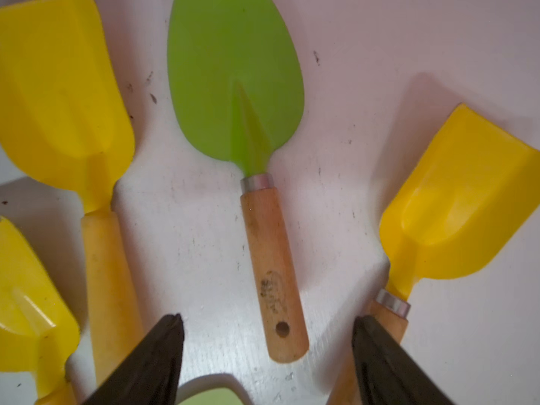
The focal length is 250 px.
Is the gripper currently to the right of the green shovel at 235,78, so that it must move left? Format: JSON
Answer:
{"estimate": true}
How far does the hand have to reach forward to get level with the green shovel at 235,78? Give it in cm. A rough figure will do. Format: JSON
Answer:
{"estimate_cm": 10}
